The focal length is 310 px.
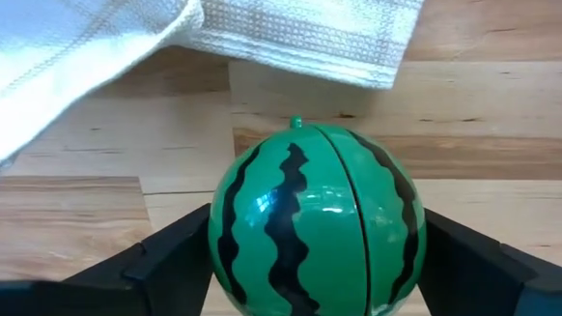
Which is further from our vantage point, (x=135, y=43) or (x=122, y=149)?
(x=122, y=149)

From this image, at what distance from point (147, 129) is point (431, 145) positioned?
0.10 meters

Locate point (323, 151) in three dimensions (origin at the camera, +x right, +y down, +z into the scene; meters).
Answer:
(0.010, -0.002, 0.076)

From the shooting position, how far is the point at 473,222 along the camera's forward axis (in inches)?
4.95

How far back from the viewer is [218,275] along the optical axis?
80mm

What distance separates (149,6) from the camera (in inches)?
2.93

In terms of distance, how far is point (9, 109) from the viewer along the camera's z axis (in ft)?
0.29

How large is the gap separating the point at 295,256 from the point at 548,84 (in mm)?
102

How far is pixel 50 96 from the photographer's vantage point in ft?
0.28

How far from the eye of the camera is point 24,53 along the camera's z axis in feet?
0.27

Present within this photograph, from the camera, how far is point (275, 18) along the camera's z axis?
0.08 metres

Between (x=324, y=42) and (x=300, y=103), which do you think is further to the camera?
(x=300, y=103)

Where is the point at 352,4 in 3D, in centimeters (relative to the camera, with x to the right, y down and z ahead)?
(1.9, -4.1, 8.3)

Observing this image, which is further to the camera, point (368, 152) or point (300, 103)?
point (300, 103)

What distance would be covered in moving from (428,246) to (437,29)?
66 millimetres

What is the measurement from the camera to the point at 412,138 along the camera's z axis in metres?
0.11

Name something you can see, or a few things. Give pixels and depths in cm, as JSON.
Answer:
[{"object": "toy watermelon", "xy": [317, 229], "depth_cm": 6.8}, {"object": "white cloth", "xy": [295, 32], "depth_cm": 8.6}]

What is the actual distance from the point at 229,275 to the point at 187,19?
0.06m
